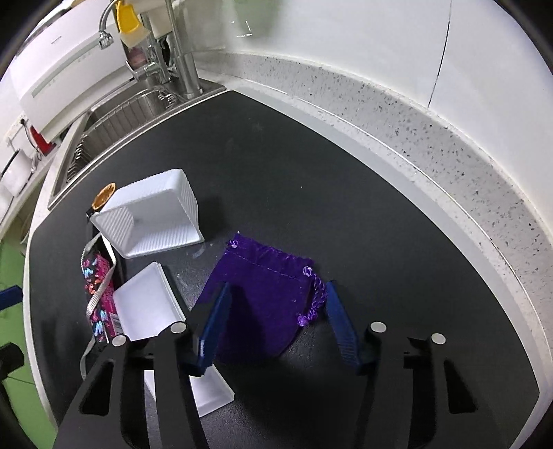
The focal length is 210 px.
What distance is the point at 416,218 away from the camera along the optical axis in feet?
0.482

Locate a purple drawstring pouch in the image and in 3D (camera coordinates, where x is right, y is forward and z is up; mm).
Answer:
(263, 294), at (-9, 119, -34)

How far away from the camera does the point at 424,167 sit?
0.548ft

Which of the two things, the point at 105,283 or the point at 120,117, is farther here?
the point at 120,117

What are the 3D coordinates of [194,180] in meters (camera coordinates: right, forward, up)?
(-0.078, 0.183, 0.051)

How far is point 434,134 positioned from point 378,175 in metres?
0.070

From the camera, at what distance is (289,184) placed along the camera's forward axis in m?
0.171

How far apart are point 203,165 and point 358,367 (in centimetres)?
20.3

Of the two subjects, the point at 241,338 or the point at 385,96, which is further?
the point at 385,96

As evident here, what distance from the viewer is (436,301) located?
0.370ft

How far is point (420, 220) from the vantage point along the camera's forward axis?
14.5 cm

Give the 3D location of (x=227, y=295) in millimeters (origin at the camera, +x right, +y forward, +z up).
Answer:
(-27, 108, -32)

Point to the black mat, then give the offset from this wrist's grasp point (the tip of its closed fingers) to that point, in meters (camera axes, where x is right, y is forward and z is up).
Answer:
[311, 193], offset (0.025, 0.035, 0.069)

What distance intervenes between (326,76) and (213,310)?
0.258 meters

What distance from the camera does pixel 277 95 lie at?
0.880ft

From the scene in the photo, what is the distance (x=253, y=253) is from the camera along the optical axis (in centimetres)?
13.1

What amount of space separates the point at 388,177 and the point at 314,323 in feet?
0.465

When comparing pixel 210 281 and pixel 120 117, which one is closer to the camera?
pixel 210 281

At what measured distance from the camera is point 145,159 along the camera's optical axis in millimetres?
214
